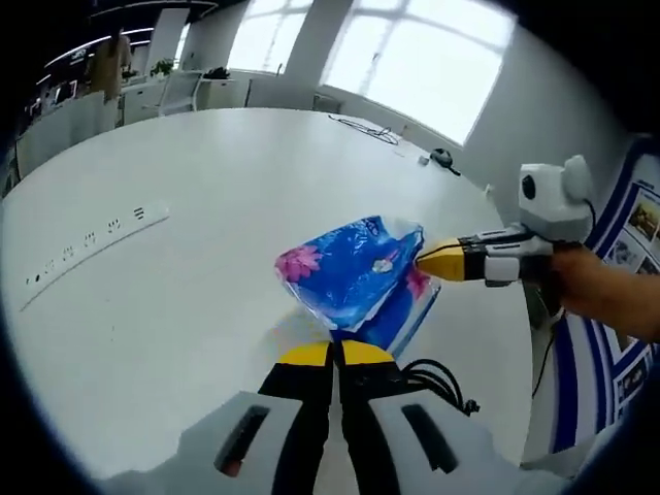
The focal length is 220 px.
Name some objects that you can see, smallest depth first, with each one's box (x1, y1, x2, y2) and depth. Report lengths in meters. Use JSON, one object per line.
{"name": "black cable", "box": [401, 359, 480, 416], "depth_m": 0.154}
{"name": "black cable", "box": [328, 114, 399, 145], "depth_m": 1.183}
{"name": "white chair", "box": [245, 77, 316, 110], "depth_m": 2.222}

